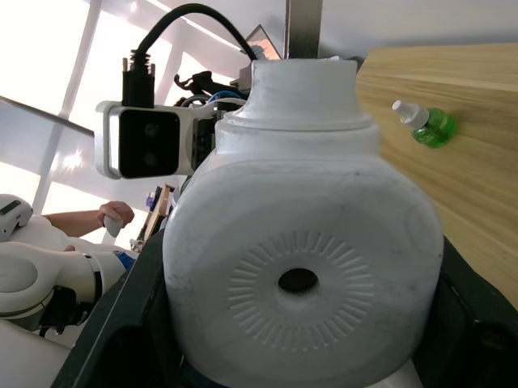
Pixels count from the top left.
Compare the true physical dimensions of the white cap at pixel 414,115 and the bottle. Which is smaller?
The white cap
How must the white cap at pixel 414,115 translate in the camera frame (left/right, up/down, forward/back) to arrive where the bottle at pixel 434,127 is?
Right 27 mm / down 11 mm / forward 10 mm
